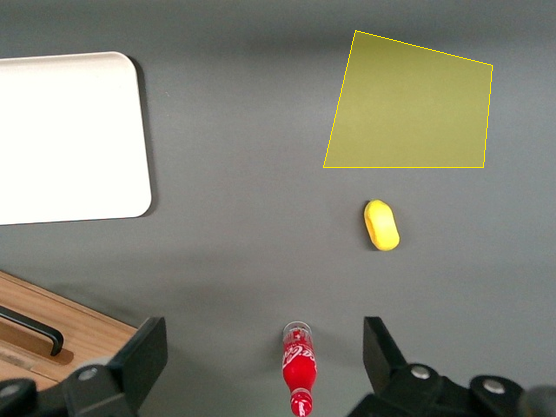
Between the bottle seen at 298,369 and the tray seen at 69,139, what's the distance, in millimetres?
approximately 517 mm
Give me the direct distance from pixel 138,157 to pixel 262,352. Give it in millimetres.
approximately 410 mm
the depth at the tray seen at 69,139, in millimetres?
approximately 550 mm
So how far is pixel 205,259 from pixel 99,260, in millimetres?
approximately 185 mm
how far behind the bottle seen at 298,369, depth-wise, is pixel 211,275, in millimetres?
approximately 106 mm
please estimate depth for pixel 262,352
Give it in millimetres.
approximately 616 mm
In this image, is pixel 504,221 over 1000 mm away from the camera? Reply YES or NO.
NO
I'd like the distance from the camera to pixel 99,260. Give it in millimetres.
approximately 583 mm
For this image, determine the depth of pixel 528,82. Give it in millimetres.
approximately 547 mm
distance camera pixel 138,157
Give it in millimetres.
approximately 556 mm
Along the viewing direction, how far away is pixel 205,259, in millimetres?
approximately 586 mm
